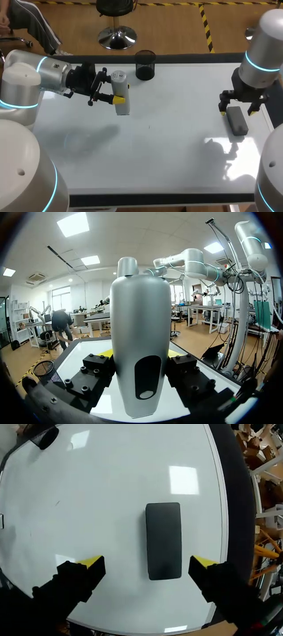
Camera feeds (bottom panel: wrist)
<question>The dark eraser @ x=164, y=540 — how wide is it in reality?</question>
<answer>About 4.7cm</answer>
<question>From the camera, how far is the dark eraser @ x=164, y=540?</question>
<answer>About 15.3cm</answer>
